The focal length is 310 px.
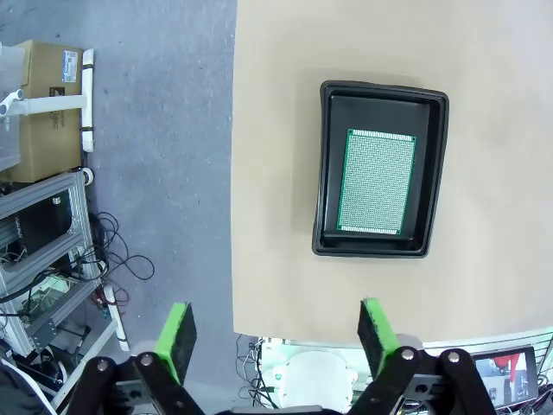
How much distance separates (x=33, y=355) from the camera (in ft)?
4.87

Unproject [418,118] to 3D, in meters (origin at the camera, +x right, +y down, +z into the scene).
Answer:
(0.159, -0.104, 0.315)

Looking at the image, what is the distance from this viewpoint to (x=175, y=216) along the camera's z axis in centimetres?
136.1

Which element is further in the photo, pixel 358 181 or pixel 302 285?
pixel 302 285

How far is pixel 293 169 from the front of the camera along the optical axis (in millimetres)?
352

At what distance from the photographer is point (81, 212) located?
4.096 ft

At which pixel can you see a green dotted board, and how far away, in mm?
[378,181], 345 mm

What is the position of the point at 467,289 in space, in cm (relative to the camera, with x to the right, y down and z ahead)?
(27.3, 11.3, 38.1)

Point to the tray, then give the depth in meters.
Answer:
[326,173], 0.326 meters

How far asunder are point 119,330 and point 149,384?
6.337 ft

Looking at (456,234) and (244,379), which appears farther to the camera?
(244,379)

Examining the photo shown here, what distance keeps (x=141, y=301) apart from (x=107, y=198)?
599mm

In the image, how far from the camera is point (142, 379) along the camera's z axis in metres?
0.09

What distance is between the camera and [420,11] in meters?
0.28

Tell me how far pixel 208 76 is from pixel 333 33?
0.97 m

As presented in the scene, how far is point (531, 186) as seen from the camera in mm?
323

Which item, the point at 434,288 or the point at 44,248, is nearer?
the point at 434,288

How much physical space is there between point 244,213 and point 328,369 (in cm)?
39.4

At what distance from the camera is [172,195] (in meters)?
1.33
